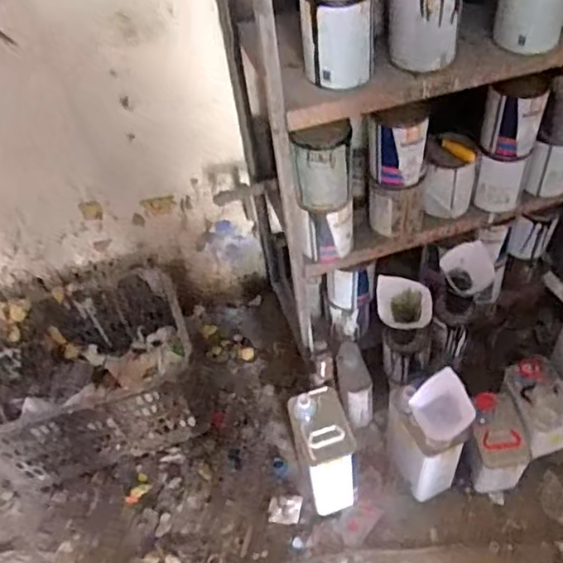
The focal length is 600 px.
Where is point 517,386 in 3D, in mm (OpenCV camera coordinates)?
(544, 241, 1327)

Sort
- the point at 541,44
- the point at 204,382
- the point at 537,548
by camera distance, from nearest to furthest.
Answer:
the point at 541,44
the point at 537,548
the point at 204,382

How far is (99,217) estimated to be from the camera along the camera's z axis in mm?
1455

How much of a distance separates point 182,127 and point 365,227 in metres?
0.432

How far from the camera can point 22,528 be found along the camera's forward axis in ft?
4.617

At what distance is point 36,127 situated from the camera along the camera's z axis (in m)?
1.271

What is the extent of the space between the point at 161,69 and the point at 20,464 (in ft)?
2.904

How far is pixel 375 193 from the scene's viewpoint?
1.206 m

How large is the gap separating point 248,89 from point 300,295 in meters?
0.413

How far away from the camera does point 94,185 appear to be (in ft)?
4.616

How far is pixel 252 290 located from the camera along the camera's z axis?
175.1cm

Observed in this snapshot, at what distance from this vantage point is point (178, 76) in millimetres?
1260

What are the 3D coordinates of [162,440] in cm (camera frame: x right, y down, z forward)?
(-28.5, 38.9, 147.0)

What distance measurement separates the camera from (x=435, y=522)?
4.345ft

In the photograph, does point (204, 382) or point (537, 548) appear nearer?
point (537, 548)

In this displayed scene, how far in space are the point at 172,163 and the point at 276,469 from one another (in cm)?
73.8

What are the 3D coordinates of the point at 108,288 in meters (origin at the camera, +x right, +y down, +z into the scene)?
(-0.422, 0.025, 1.571)

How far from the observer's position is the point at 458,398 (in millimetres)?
1089

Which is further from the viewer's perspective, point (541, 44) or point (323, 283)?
point (323, 283)

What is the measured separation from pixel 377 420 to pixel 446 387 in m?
0.415

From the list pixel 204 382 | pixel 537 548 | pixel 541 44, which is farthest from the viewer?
pixel 204 382

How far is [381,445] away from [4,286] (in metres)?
0.960
